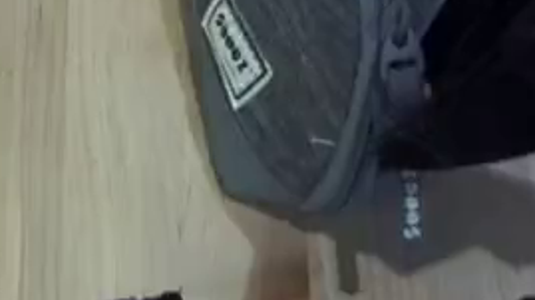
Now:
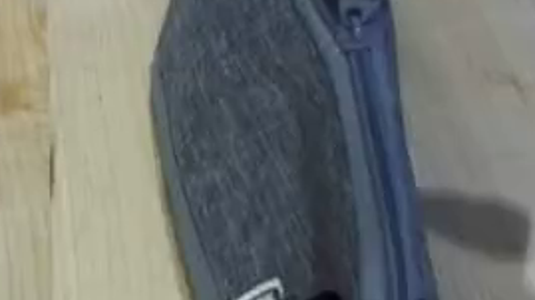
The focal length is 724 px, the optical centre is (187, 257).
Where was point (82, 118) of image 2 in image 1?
out of view
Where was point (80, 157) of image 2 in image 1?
out of view
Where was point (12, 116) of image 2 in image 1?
out of view
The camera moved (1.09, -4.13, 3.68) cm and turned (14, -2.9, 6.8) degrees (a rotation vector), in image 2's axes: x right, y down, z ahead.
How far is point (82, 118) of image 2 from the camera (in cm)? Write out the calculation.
Match in image 1: out of view, so can't triangulate
Depth by eye: about 32.2 cm
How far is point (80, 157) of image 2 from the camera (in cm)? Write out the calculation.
Match in image 1: out of view, so can't triangulate
Depth by eye: about 31.1 cm
